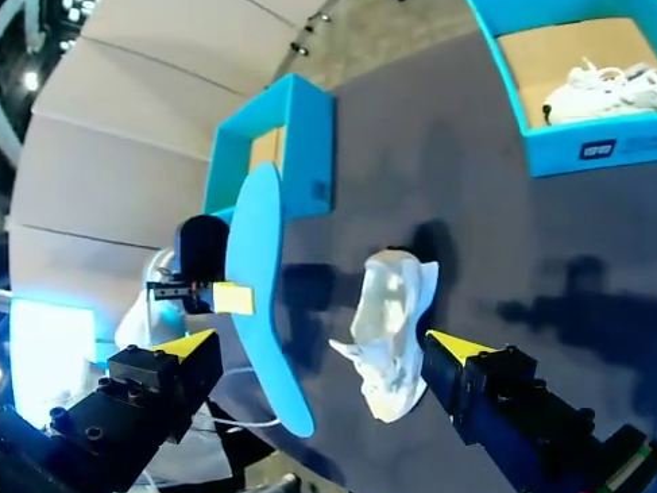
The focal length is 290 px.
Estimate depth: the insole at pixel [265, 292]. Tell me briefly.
21.1 centimetres.
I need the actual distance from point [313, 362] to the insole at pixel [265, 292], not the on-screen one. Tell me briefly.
That's roughly 44.4 centimetres.
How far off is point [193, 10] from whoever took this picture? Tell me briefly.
143.4 centimetres, roughly.
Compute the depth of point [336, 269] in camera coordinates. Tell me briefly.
Close to 58.3 centimetres.
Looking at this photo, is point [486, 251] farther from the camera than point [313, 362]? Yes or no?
no
